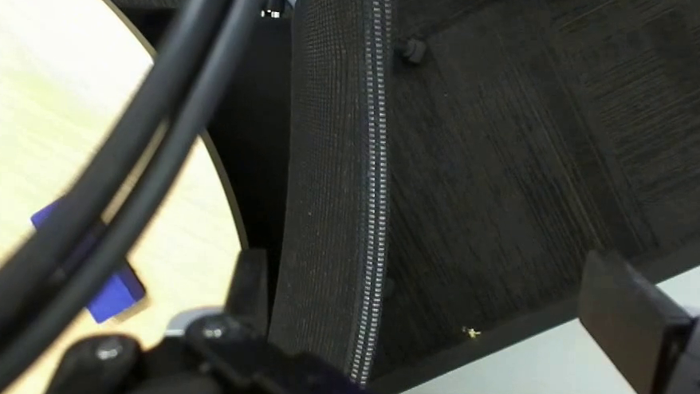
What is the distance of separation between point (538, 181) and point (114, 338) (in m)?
1.305

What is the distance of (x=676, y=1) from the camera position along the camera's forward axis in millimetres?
1250

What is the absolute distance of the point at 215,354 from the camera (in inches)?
4.14

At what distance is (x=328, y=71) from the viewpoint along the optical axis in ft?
1.273

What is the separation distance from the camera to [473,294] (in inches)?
54.21

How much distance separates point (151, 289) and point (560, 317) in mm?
992

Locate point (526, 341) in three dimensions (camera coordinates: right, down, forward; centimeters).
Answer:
(36.8, 30.4, 125.0)

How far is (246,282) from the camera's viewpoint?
13.4cm

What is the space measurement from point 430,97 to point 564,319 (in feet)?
1.832

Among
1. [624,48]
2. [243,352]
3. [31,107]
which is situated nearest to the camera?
[243,352]

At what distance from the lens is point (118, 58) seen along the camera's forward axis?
54.0 cm

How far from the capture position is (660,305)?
131mm

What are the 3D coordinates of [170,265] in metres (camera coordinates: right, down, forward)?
(-0.179, 0.069, 0.569)

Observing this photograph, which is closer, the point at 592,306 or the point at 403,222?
the point at 592,306

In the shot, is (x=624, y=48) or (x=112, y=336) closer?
(x=112, y=336)

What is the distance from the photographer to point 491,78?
1.294m

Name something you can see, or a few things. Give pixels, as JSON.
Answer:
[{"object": "purple duster", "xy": [114, 296]}]

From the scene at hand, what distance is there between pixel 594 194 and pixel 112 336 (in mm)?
1346
